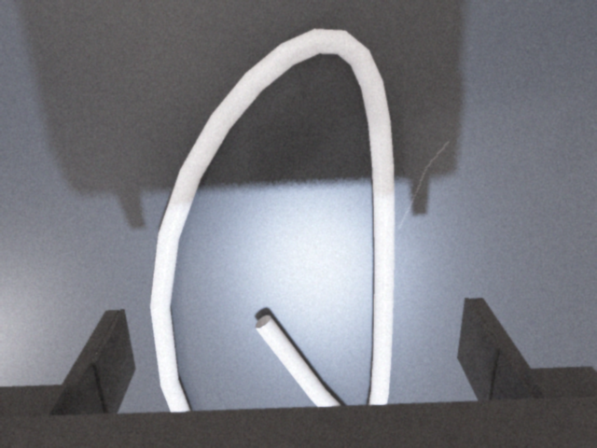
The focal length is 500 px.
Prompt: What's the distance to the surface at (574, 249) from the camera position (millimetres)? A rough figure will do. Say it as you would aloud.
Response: one hundred eighty-six millimetres

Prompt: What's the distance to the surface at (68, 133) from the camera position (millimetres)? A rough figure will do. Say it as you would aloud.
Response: one hundred sixty-two millimetres

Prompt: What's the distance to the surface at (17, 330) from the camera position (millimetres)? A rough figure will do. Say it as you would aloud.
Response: one hundred ninety millimetres

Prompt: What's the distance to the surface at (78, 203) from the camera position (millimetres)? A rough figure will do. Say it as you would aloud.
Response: one hundred seventy-one millimetres

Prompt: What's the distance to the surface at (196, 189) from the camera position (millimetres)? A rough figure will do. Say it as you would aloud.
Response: one hundred seventy-one millimetres

